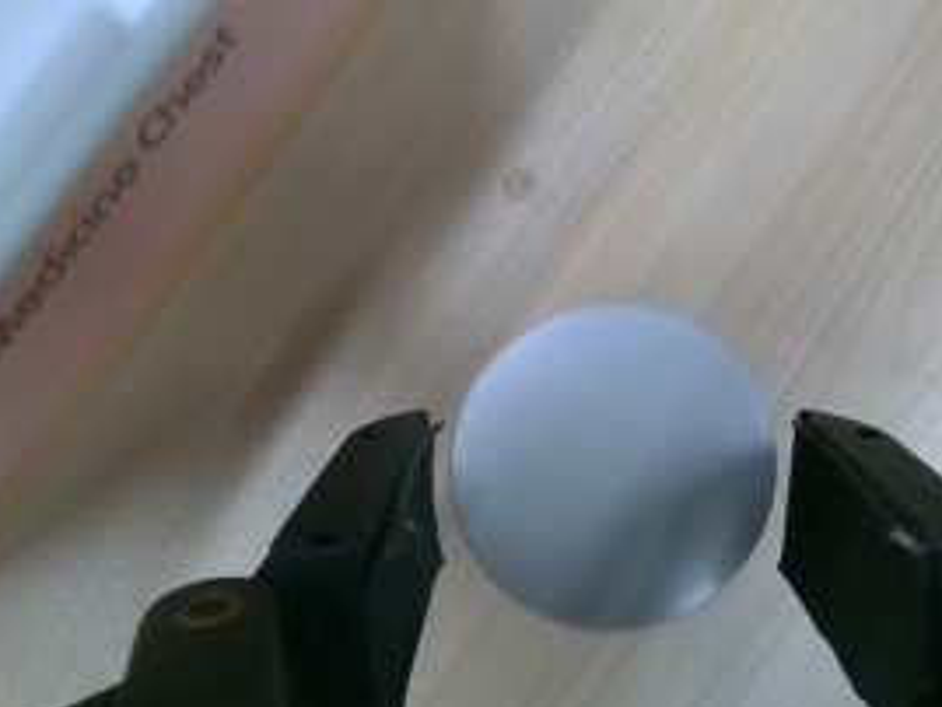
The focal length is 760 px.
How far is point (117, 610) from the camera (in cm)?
13.9
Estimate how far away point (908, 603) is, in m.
0.071
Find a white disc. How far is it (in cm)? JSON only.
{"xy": [614, 442], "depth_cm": 8.7}
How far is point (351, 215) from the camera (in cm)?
13.9
